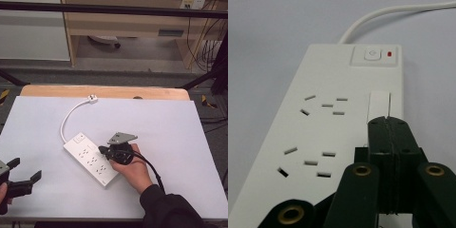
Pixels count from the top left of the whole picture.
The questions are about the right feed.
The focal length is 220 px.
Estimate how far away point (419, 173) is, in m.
0.065
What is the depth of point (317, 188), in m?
0.113
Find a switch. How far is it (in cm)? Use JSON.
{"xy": [373, 56], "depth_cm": 17.8}
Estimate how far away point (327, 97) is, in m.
0.155
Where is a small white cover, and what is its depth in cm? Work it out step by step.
Position in the image: (378, 104)
Endpoints: (368, 106), (388, 107)
Apparent size = sqrt((388 - 368)^2 + (107 - 106)^2) = 20 px
True size ≈ 1.3 cm
Depth = focal length * true size / apparent size = 220 * 1.3 / 20 = 14.3 cm
